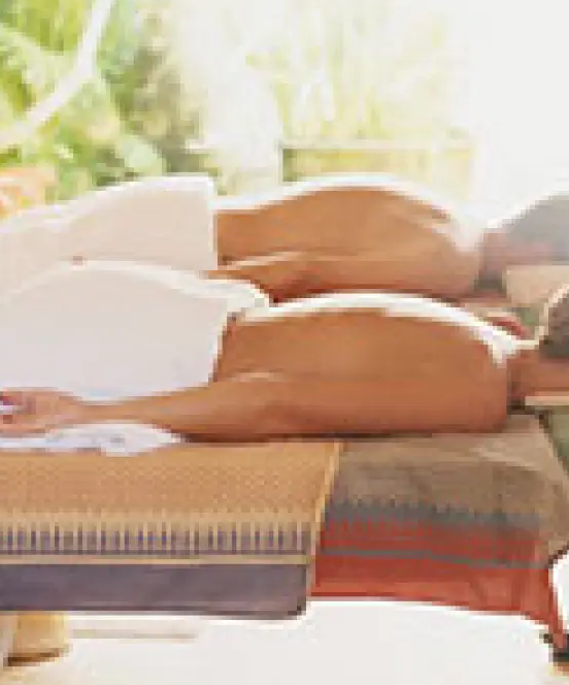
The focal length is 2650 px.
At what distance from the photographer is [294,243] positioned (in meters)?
4.75

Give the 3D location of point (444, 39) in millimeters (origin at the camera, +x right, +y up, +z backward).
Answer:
(466, 879, -7691)

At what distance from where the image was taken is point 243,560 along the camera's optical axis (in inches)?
121

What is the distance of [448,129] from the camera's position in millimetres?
7762

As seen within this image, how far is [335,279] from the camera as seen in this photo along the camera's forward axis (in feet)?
15.2

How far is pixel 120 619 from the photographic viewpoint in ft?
14.9

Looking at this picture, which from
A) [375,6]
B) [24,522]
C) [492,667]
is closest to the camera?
[24,522]

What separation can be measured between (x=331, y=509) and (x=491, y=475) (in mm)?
192

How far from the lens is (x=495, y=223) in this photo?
487 cm

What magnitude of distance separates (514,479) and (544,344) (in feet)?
1.60

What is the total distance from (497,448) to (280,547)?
1.08 feet

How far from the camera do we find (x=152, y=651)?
431 cm

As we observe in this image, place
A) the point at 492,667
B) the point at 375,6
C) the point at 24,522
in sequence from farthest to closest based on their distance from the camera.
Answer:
the point at 375,6 > the point at 492,667 > the point at 24,522

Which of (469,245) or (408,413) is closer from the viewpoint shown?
(408,413)

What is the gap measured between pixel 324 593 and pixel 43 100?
15.5ft

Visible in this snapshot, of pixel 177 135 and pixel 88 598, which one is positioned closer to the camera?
pixel 88 598

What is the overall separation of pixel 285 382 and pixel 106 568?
386mm

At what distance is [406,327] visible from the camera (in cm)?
340

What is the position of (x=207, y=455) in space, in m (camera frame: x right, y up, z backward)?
(-0.09, -0.14, -3.20)

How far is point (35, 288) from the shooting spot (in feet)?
11.5

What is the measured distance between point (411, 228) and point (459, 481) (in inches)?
63.1

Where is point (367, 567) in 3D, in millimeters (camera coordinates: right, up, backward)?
(96, -262, -3083)

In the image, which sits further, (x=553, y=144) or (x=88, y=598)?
(x=553, y=144)
